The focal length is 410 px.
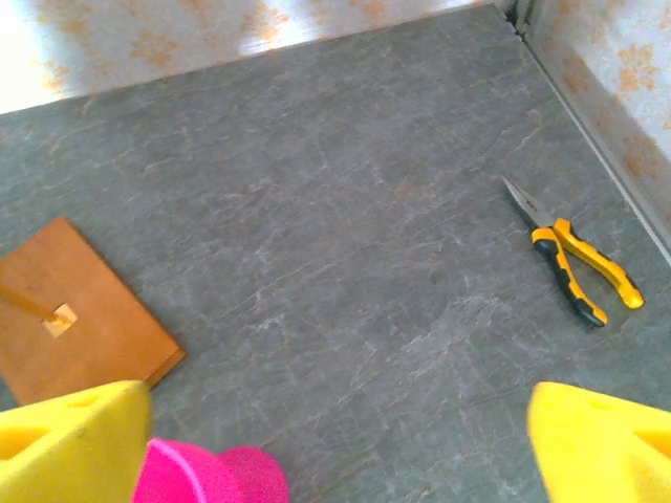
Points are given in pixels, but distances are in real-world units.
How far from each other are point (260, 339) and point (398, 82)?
0.341m

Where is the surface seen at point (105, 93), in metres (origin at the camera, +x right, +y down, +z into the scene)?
(-0.312, -0.205, 0.540)

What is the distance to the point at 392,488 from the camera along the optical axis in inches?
11.80

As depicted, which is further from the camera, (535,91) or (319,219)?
(535,91)

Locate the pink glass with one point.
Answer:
(210, 477)

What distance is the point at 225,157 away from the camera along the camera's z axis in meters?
0.464

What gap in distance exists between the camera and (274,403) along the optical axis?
0.336 metres

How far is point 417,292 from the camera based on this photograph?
0.368m

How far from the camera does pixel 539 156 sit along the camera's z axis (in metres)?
0.424

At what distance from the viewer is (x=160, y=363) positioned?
1.114 feet

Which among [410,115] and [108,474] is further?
[410,115]

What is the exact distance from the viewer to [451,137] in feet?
1.466

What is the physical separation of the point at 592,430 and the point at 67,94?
66.3cm

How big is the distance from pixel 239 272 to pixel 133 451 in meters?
0.313

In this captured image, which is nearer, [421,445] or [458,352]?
[421,445]

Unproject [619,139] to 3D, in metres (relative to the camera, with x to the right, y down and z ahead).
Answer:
(0.318, -0.123, 0.462)

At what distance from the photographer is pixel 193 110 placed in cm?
50.6

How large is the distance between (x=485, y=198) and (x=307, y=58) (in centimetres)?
29.9
